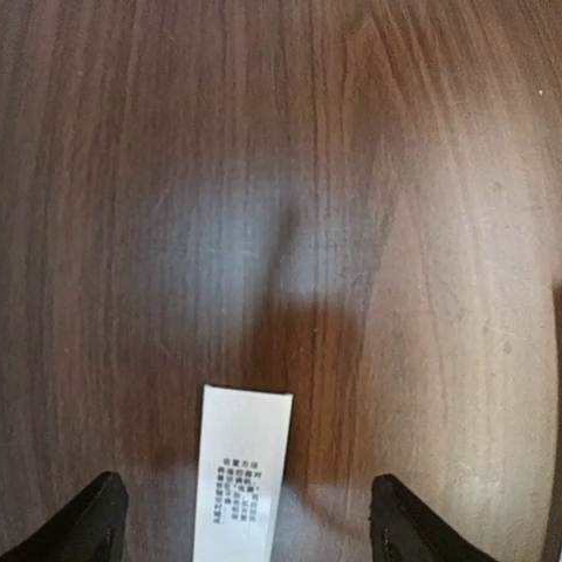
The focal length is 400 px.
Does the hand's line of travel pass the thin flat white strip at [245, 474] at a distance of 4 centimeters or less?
yes
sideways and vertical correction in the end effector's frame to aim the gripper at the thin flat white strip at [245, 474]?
It's 0.1 centimeters left and 2.1 centimeters down in the gripper's frame.
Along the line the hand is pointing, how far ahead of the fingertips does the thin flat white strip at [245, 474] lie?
I'd say 2.6 centimeters.
